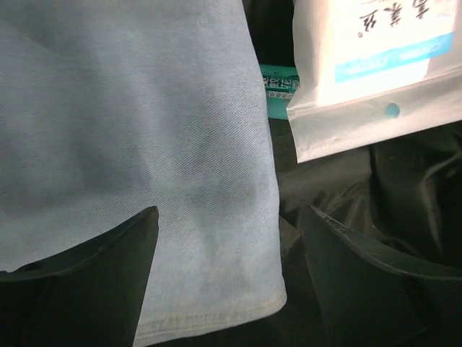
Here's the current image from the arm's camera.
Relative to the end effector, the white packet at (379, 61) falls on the right.
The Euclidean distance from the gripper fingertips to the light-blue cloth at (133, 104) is 3 inches.
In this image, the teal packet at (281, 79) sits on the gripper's right.
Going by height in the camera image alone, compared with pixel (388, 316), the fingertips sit higher.
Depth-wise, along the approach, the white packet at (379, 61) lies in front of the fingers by 2 inches.
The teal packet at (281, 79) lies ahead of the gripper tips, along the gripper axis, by 3 inches.
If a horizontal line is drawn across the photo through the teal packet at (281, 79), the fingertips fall below it.
